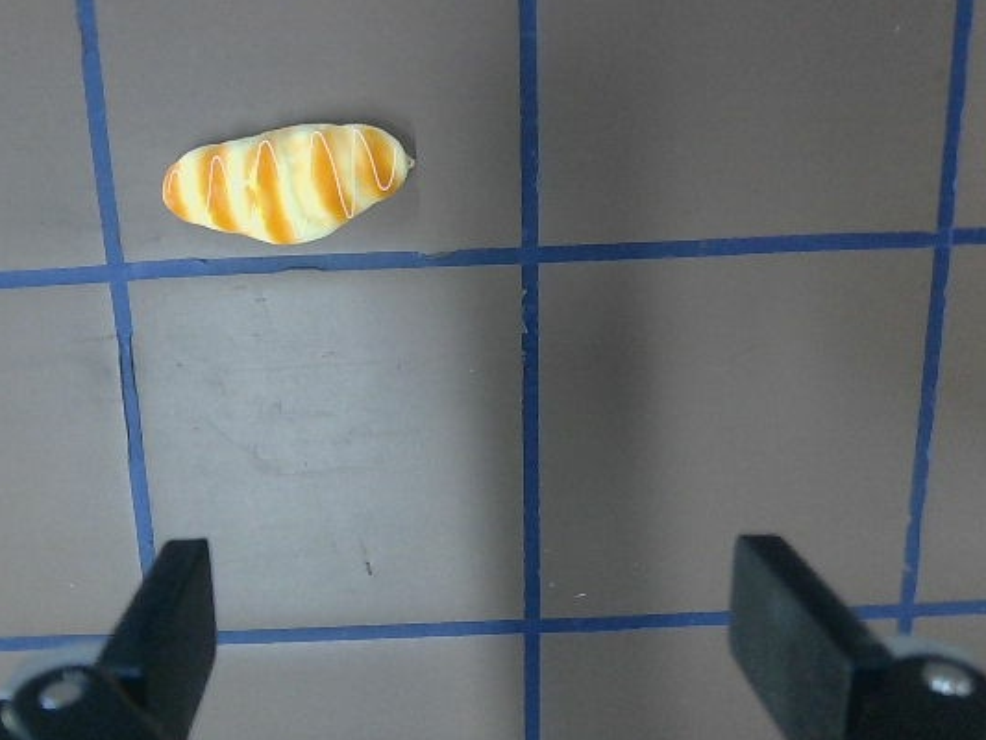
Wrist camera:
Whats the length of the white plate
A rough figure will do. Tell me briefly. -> There isn't a white plate in this view.
